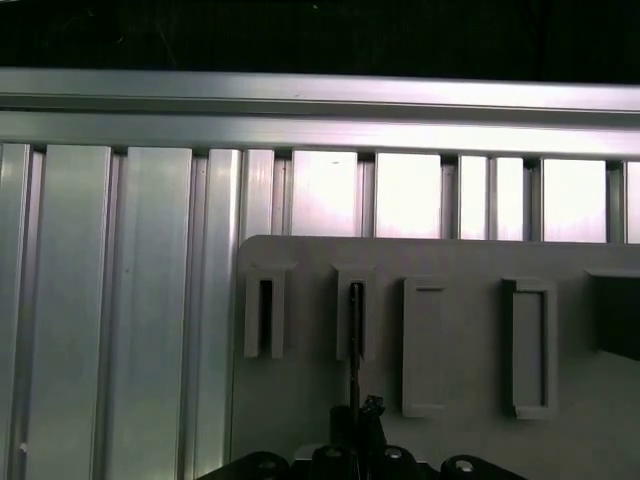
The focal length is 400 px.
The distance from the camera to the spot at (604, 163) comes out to 7.4 inches.
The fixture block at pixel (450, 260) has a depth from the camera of 7.0 inches.
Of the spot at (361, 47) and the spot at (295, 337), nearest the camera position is the spot at (295, 337).
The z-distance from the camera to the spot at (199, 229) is 7.3 inches.
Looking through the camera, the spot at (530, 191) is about 7.4 inches away.
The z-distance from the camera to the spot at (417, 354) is 6.6 inches.
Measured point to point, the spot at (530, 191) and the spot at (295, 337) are 5.1 inches apart.
